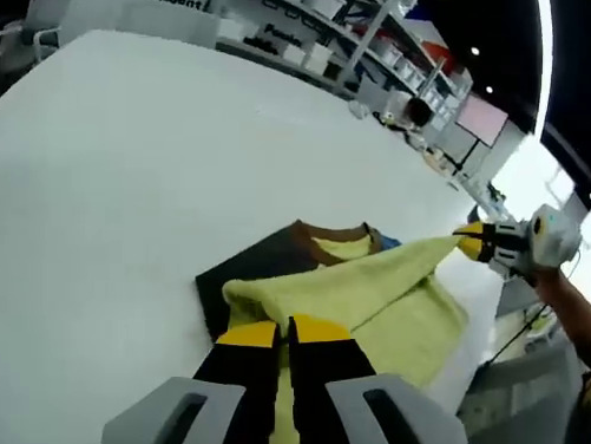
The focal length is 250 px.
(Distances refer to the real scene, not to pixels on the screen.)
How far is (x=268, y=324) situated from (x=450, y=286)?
1.292 feet

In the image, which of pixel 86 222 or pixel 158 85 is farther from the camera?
pixel 158 85

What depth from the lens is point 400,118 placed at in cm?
182.6

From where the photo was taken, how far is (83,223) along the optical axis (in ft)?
0.458

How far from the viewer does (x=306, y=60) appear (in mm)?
2145

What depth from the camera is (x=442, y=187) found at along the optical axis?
1001 millimetres

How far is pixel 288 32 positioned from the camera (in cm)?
224.9

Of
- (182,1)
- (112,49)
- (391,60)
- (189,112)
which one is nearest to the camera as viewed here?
(189,112)

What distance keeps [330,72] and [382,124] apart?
1.691 m

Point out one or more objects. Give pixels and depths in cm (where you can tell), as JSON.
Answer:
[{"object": "dark template", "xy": [251, 267], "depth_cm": 19.8}, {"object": "yellow garment", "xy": [369, 294]}, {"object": "worktop", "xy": [110, 182], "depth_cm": 17.8}]

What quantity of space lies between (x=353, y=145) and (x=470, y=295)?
1.509 ft

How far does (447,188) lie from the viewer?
1067mm

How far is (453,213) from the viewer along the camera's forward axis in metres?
0.764

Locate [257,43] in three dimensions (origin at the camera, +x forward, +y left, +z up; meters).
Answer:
(1.779, 0.313, 1.569)

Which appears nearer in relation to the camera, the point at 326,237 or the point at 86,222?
the point at 86,222

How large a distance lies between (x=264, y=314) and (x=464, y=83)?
18.817ft

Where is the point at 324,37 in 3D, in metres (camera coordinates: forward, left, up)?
(2.463, -0.404, 2.260)

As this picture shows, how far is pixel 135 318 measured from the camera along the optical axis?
125 millimetres
